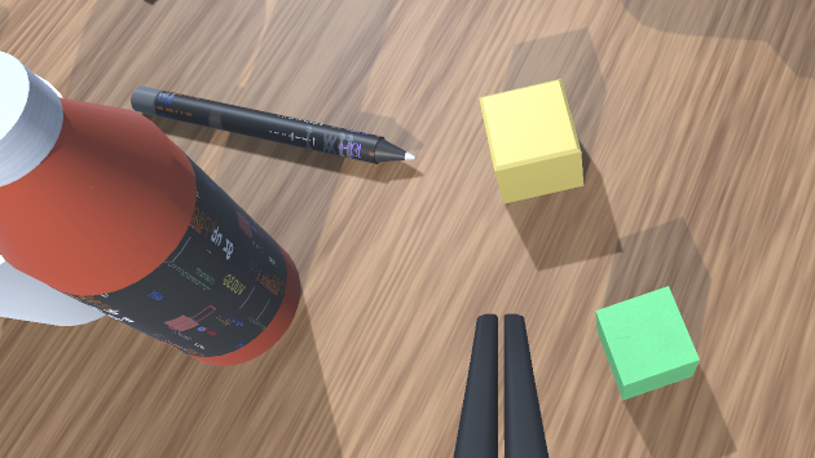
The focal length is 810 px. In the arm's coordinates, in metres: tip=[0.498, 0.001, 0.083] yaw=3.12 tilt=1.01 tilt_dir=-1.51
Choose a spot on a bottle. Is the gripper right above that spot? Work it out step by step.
Bottle: pixel (119, 216)
Going straight down, the gripper lands at: (555, 446)
Offset right in the image ≈ -0.104 m
Offset up in the image ≈ 0.044 m
Image right, in the arm's axes = (cos(yaw), sin(yaw)) = (cos(3.12), sin(3.12)) = (-1.000, 0.022)
Image up, in the arm's axes = (-sin(yaw), cos(yaw)) = (-0.022, -1.000)
Move = offset right · image right + offset up · image up = -0.104 · (-1.000, 0.022) + 0.044 · (-0.022, -1.000) = (0.103, -0.046) m
Target = tip + move = (0.498, 0.001) + (0.103, -0.046) = (0.601, -0.045) m
Distance to move = √(0.103² + (-0.046)²) = 0.113 m
Lined up (within 0.02 m)? 0.113 ≥ 0.02, so no
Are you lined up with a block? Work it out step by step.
Block: pixel (646, 343)
Going straight down, the gripper lands at: (555, 446)
Offset right in the image ≈ 0.032 m
Offset up in the image ≈ 0.028 m
Image right, in the arm's axes = (cos(yaw), sin(yaw)) = (cos(3.12), sin(3.12)) = (-1.000, 0.022)
Image up, in the arm's axes = (-sin(yaw), cos(yaw)) = (-0.022, -1.000)
Move = offset right · image right + offset up · image up = 0.032 · (-1.000, 0.022) + 0.028 · (-0.022, -1.000) = (-0.033, -0.027) m
Target = tip + move = (0.498, 0.001) + (-0.033, -0.027) = (0.465, -0.026) m
Distance to move = √((-0.033)² + (-0.027)²) = 0.043 m
Lined up (within 0.02 m)? 0.043 ≥ 0.02, so no
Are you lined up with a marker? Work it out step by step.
Marker: pixel (267, 126)
Going straight down, the gripper lands at: (555, 446)
Offset right in the image ≈ -0.115 m
Offset up in the image ≈ 0.127 m
Image right, in the arm's axes = (cos(yaw), sin(yaw)) = (cos(3.12), sin(3.12)) = (-1.000, 0.022)
Image up, in the arm's axes = (-sin(yaw), cos(yaw)) = (-0.022, -1.000)
Move = offset right · image right + offset up · image up = -0.115 · (-1.000, 0.022) + 0.127 · (-0.022, -1.000) = (0.112, -0.130) m
Target = tip + move = (0.498, 0.001) + (0.112, -0.130) = (0.610, -0.129) m
Distance to move = √(0.112² + (-0.130)²) = 0.172 m
Lined up (within 0.02 m)? 0.172 ≥ 0.02, so no
